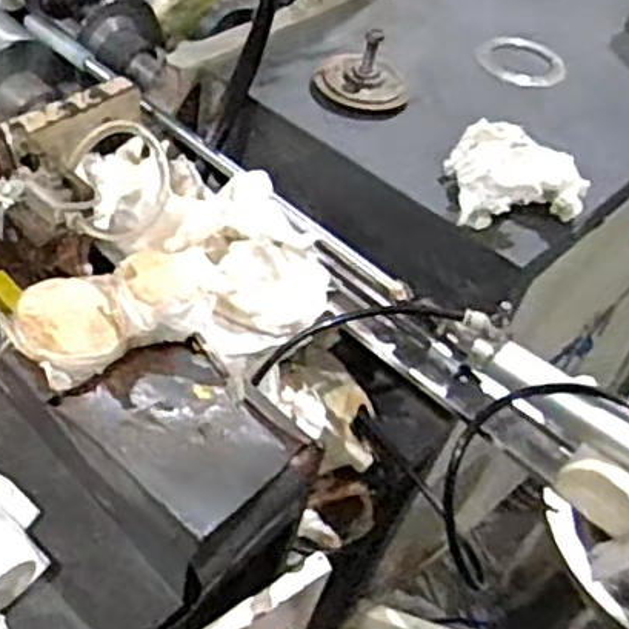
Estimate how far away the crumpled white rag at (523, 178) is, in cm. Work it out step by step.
Opposite edges: (443, 175), (581, 175)
Actual size ≈ 12.8 cm
Apparent size = 581 − 443 = 138 px
Focal length ≈ 860 px
Depth = focal length × actual size ÷ apparent size = 860 × 12.8 ÷ 138 = 79.8 cm
